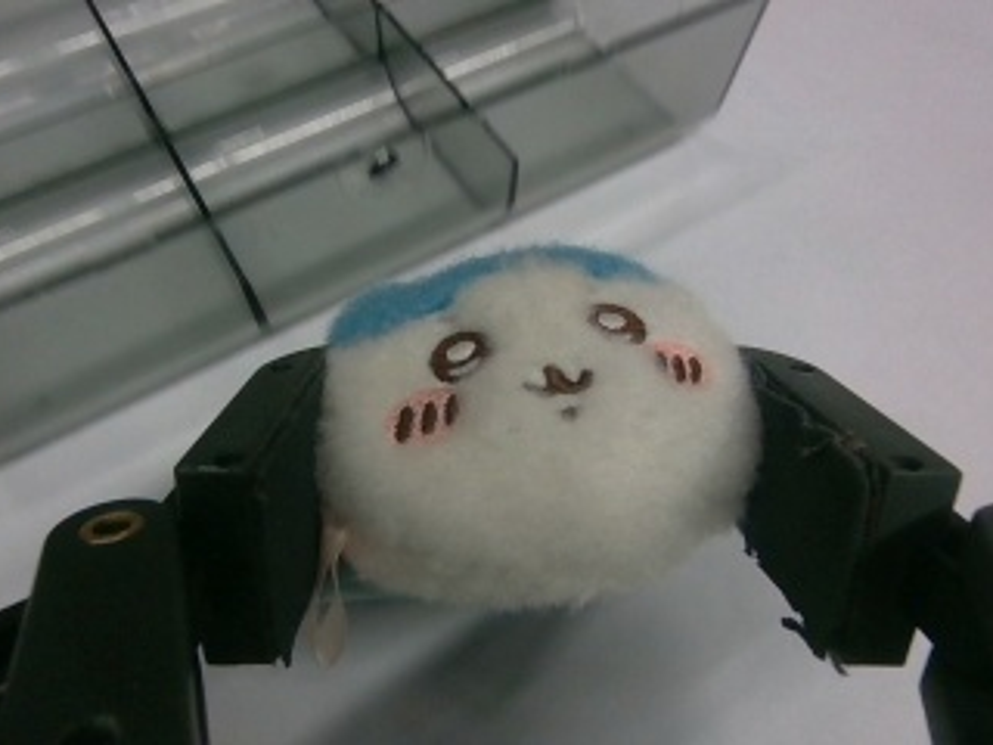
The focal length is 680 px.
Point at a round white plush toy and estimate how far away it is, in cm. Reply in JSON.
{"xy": [538, 439], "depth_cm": 7.0}
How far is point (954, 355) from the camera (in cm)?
14.6
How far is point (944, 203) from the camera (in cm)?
16.6
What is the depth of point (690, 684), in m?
0.12
